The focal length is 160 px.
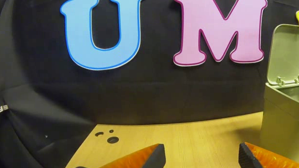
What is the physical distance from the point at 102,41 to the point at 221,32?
1.359ft

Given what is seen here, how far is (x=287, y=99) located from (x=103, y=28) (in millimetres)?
588

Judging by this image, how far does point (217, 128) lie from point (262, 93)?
0.27m

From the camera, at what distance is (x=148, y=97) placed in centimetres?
60.2

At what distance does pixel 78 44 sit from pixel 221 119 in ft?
2.27

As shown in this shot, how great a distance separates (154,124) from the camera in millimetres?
672

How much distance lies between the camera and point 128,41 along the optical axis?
50.2 cm

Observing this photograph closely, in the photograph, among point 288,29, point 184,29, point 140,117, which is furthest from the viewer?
point 140,117

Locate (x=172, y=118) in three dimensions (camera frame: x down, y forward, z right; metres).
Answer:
(0.167, 0.641, 0.091)

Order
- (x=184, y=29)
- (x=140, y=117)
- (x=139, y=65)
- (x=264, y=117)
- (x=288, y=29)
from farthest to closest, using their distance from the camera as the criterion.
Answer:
(x=140, y=117) → (x=139, y=65) → (x=184, y=29) → (x=264, y=117) → (x=288, y=29)

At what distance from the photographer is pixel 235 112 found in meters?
0.59

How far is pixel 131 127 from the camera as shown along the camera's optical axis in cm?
68.9

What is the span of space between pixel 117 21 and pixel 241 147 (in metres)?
0.52

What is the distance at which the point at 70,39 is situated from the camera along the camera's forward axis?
1.665 feet

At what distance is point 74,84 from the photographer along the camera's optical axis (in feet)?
1.99

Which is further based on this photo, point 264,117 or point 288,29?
point 264,117

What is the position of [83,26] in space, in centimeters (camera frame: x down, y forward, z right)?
(-22.0, 48.8, -25.3)

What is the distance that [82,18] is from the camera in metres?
0.48

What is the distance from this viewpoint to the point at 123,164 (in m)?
0.11

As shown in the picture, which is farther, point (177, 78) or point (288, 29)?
point (177, 78)

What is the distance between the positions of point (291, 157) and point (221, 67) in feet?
1.39

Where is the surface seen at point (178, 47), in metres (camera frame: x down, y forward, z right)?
(-0.140, 0.502, 0.094)

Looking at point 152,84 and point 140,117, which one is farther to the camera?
point 140,117
